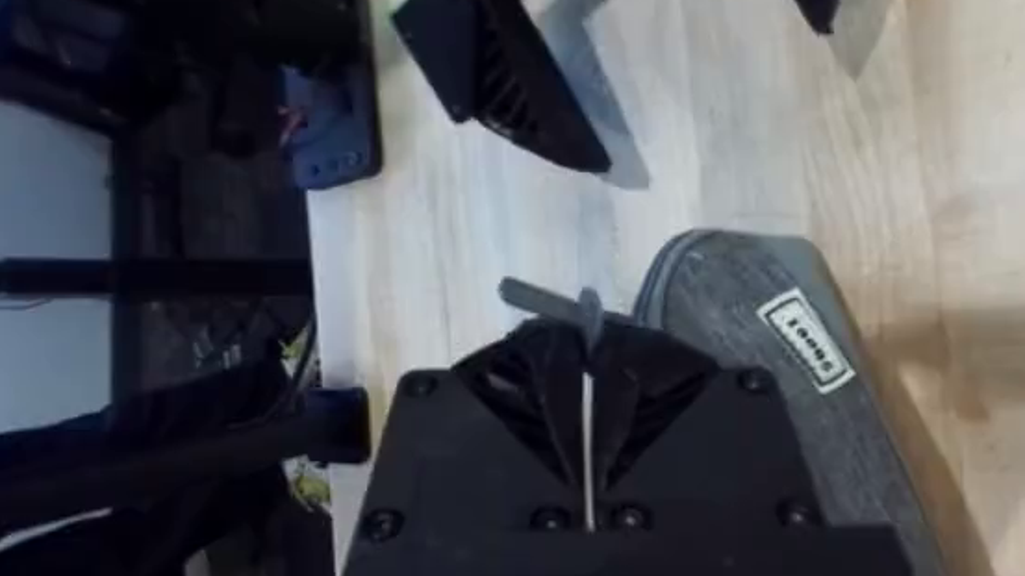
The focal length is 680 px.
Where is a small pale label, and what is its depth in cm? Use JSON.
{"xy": [786, 312], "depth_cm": 23.9}
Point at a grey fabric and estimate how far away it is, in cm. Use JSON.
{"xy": [720, 273], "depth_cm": 23.8}
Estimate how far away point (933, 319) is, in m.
0.263
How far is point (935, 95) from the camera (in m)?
0.263
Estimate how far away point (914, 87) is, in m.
0.267
